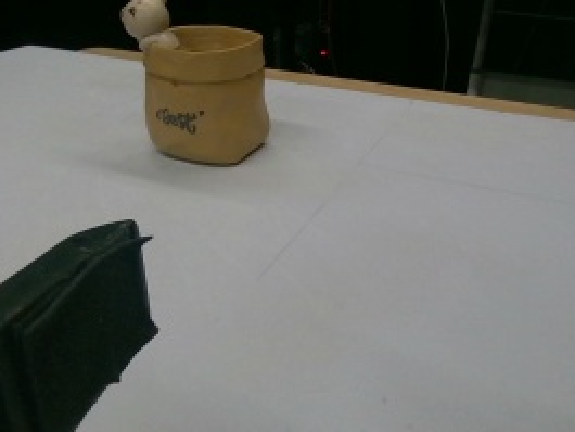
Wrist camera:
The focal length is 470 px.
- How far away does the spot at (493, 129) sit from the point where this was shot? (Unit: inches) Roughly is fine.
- 15 in
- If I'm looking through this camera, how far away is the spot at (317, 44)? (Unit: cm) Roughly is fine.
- 206 cm
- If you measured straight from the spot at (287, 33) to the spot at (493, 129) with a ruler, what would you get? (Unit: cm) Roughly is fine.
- 170 cm
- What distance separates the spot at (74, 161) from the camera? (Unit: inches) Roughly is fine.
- 14 in
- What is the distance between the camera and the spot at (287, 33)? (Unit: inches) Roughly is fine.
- 76 in
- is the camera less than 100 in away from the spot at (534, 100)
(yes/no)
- Yes
